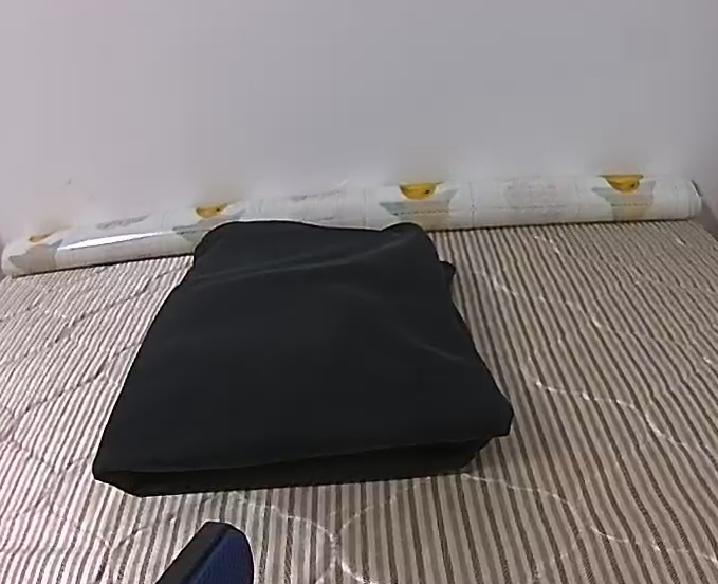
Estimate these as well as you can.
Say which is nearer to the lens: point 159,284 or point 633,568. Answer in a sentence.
The closer one is point 633,568.

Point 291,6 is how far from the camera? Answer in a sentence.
I'd estimate 0.719 metres.

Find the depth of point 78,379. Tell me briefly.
Depth: 0.576 metres.

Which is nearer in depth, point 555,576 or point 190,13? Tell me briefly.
Point 555,576, I think.

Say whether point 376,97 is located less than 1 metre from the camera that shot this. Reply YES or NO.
YES.

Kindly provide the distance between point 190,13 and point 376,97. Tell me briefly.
Best guess: 0.256 metres.

